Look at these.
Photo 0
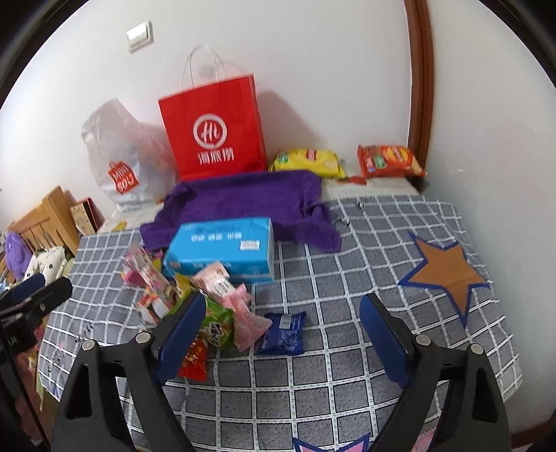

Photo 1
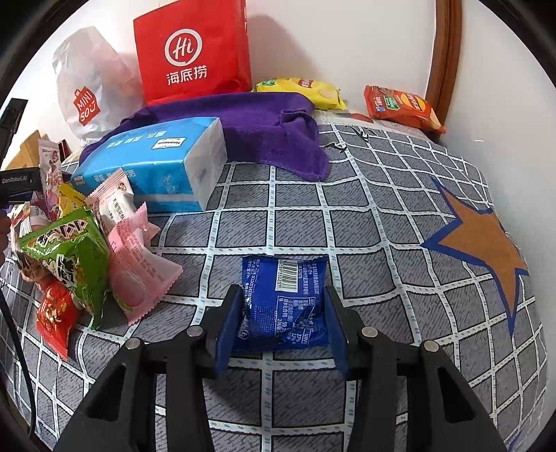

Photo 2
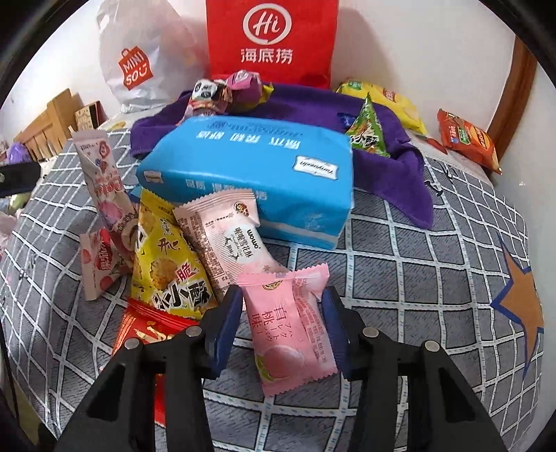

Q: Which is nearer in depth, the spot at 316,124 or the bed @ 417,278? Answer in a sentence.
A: Comparing the spot at 316,124 and the bed @ 417,278, the smaller distance from the camera belongs to the bed @ 417,278.
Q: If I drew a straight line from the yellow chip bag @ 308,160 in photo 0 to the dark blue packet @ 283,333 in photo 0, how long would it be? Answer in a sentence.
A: As the crow flies, the yellow chip bag @ 308,160 in photo 0 to the dark blue packet @ 283,333 in photo 0 is 420 millimeters.
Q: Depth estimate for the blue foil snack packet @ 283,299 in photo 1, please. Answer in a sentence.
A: The distance from the camera to the blue foil snack packet @ 283,299 in photo 1 is 107 millimeters.
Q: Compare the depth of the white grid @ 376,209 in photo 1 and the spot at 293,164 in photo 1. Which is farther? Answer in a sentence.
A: Of the two, the white grid @ 376,209 in photo 1 and the spot at 293,164 in photo 1, the farther is the spot at 293,164 in photo 1.
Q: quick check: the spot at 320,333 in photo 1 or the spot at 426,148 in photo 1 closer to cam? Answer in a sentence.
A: In the comparison between the spot at 320,333 in photo 1 and the spot at 426,148 in photo 1, the closer to the camera is the spot at 320,333 in photo 1.
